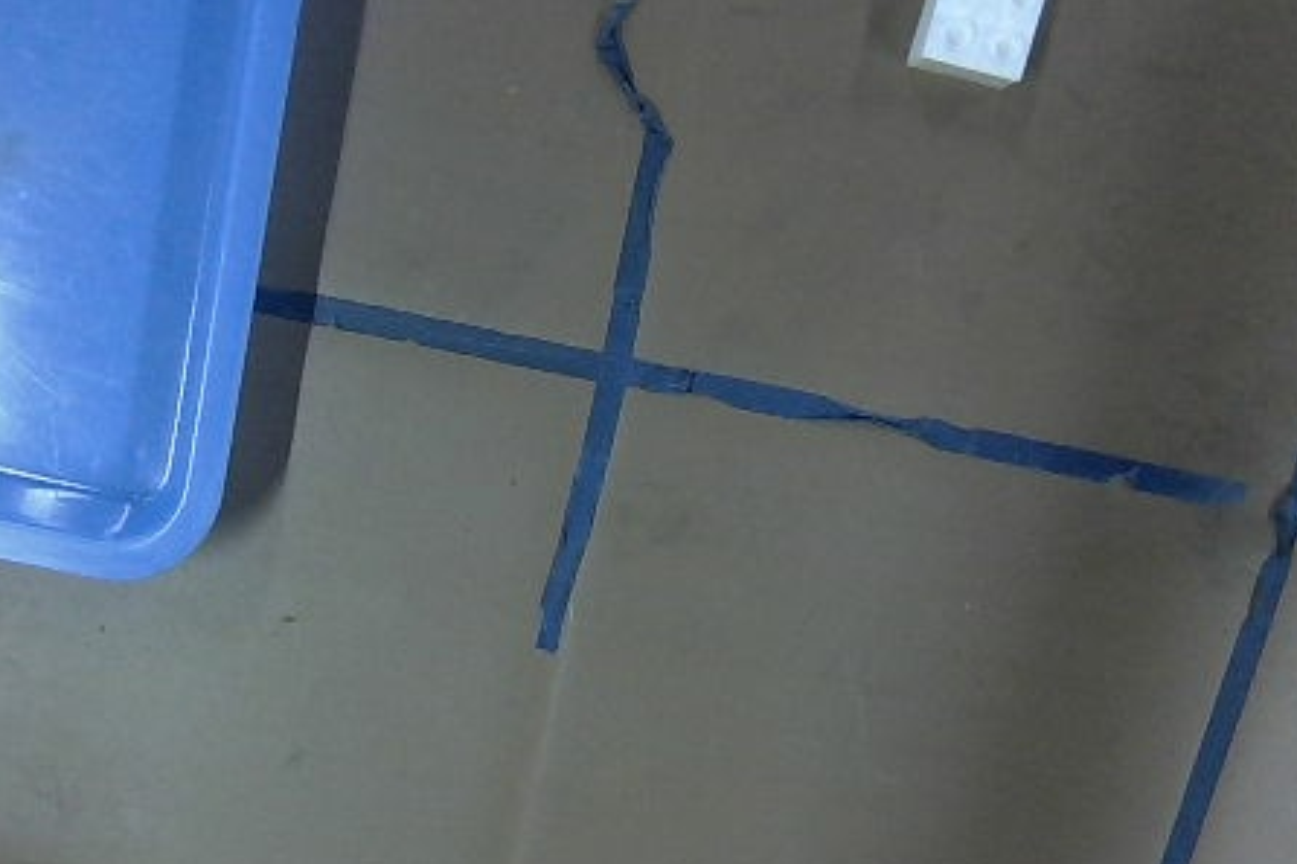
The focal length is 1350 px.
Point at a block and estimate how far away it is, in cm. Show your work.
Location: (981, 16)
Opposite edges: (926, 5), (1032, 35)
Apparent size = sqrt((1032 - 926)^2 + (35 - 5)^2) = 110 px
Real size: about 3.4 cm
Distance = focal length * real size / apparent size = 1350 * 3.4 / 110 = 41.7 cm
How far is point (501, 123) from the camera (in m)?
0.442
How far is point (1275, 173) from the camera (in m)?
0.437
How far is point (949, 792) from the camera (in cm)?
48.5
